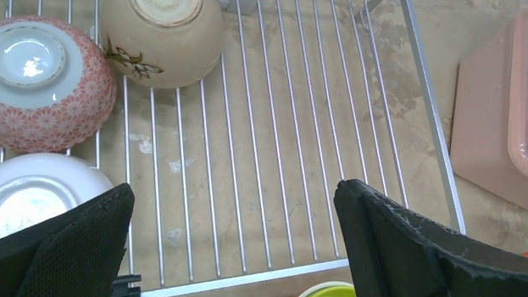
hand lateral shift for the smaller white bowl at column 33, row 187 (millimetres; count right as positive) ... -142
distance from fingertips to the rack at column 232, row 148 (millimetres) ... 241
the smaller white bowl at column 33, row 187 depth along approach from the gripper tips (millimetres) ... 50
